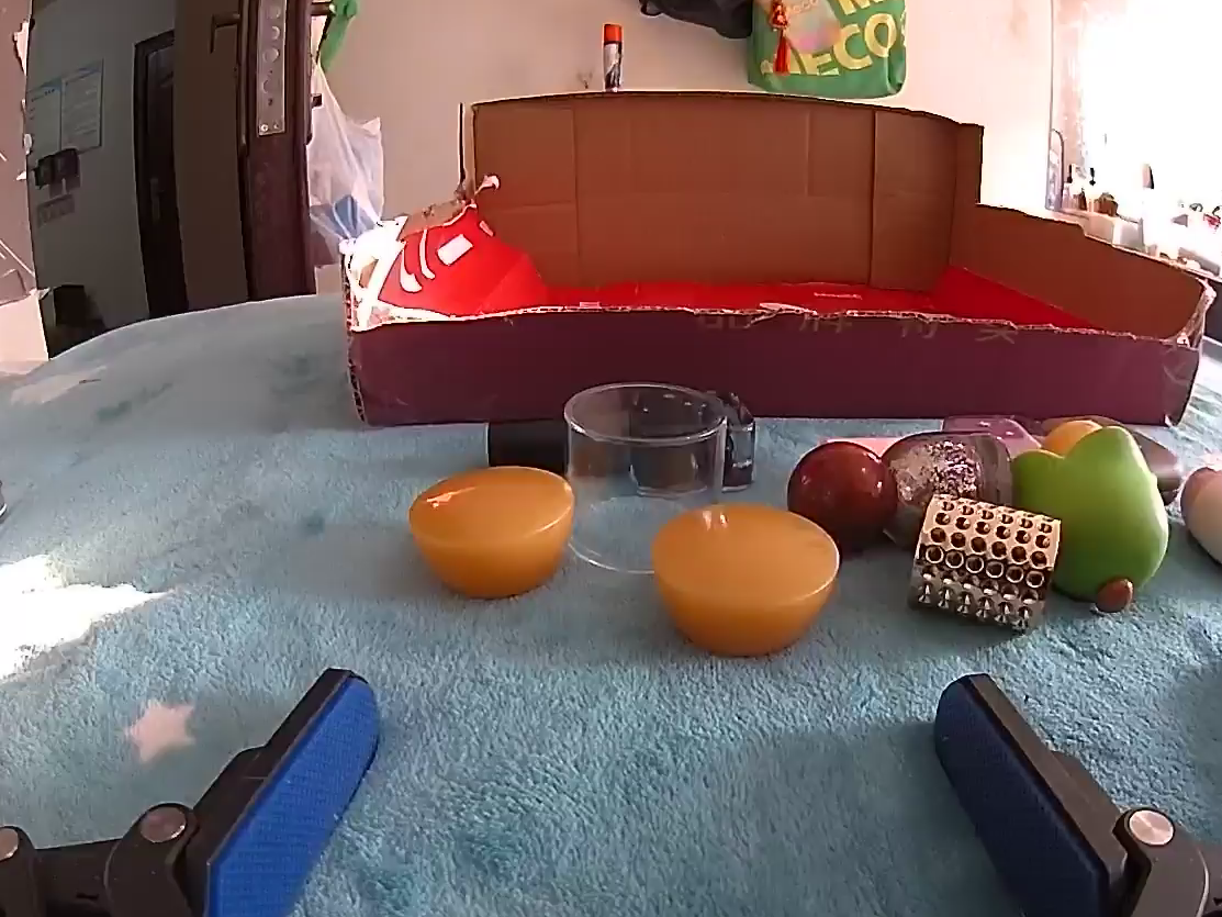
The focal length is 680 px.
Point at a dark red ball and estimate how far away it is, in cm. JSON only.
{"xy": [838, 487], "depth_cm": 15.4}
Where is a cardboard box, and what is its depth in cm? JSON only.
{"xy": [796, 254], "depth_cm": 45.2}
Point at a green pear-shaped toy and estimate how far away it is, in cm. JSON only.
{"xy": [1100, 487], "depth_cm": 13.2}
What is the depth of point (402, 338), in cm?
20.5
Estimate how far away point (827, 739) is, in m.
0.10
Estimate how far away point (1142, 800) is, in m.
0.08
